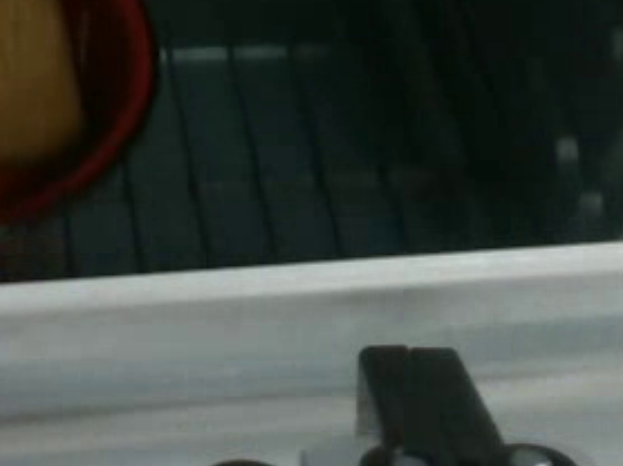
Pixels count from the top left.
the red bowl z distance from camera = 44.6cm
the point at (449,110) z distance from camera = 51.6cm
